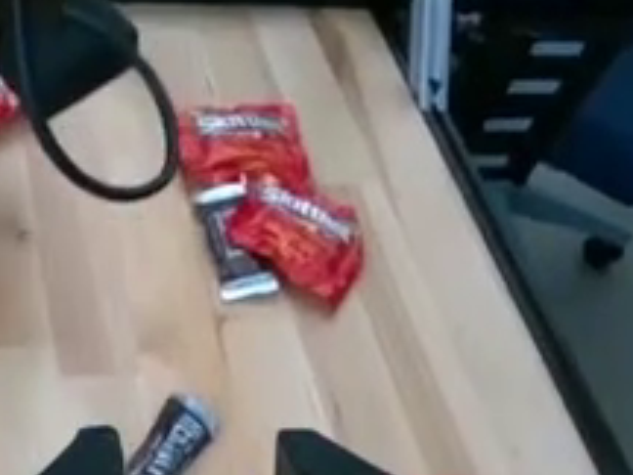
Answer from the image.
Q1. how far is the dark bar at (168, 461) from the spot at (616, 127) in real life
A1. 37.8 inches.

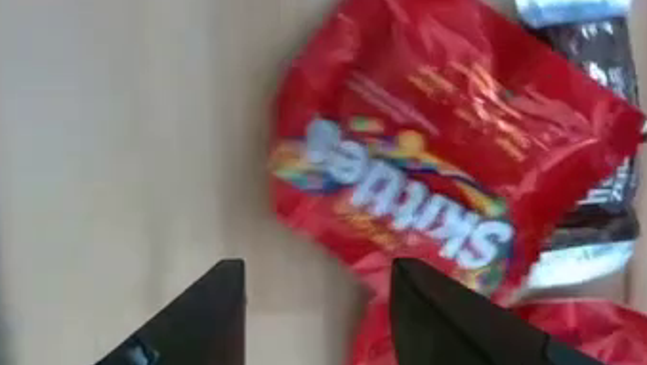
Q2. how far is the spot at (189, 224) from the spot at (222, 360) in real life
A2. 4.1 inches.

